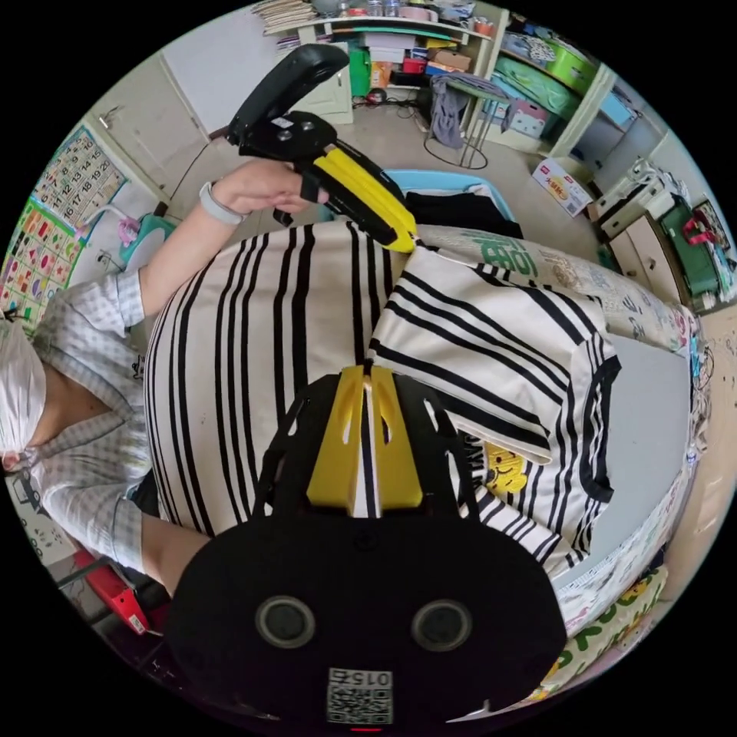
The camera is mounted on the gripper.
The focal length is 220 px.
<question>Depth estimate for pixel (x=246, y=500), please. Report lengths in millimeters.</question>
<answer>It's roughly 169 millimeters from the lens.</answer>
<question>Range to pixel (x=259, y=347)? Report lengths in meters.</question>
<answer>About 0.189 meters from the camera.</answer>
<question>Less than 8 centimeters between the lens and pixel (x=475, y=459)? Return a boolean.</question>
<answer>False</answer>
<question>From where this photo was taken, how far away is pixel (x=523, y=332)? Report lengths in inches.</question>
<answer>It's 7.3 inches away.</answer>
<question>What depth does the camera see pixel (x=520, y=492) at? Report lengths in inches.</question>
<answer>The depth is 6.8 inches.</answer>
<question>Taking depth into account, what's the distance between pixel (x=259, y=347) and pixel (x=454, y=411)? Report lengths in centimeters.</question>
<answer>Best guess: 18.2 centimeters.</answer>
